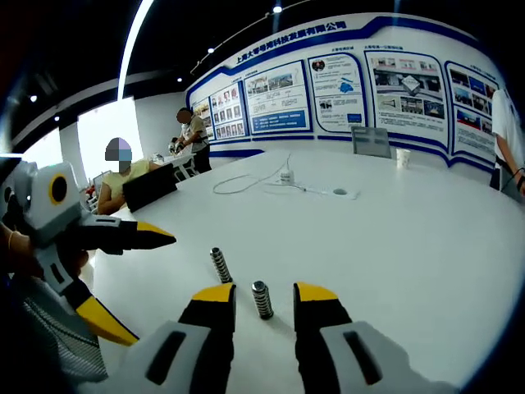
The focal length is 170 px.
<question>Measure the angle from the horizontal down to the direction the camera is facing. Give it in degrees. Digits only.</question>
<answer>23</answer>
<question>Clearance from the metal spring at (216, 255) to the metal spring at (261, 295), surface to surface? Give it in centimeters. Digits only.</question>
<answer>6.6</answer>
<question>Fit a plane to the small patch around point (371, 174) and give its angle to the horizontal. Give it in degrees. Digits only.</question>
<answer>0</answer>
